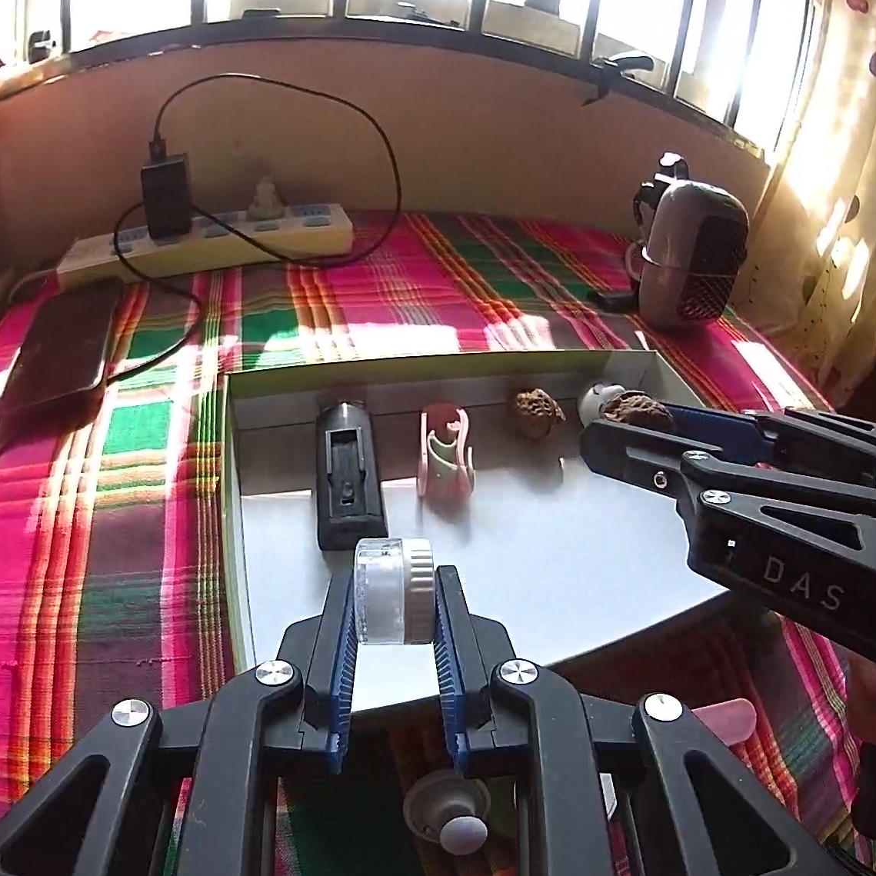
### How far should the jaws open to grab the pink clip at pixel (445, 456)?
approximately 2.2 centimeters

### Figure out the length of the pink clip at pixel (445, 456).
approximately 4.5 centimeters

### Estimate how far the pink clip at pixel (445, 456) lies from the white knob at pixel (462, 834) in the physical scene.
approximately 15.2 centimeters

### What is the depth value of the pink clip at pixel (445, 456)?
approximately 20.9 centimeters

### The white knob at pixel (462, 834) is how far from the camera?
approximately 9.4 centimeters

